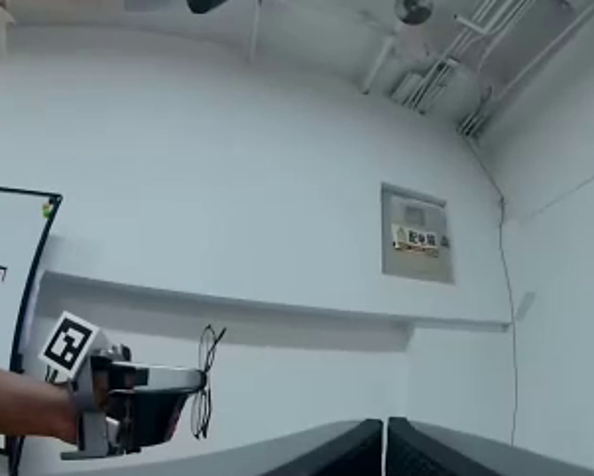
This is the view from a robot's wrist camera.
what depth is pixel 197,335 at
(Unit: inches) 51.4in.
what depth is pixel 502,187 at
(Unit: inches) 70.1in.
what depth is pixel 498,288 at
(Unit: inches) 58.0in.
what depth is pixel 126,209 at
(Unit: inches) 53.3in.
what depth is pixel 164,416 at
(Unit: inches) 12.9in.
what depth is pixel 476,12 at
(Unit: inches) 55.4in.
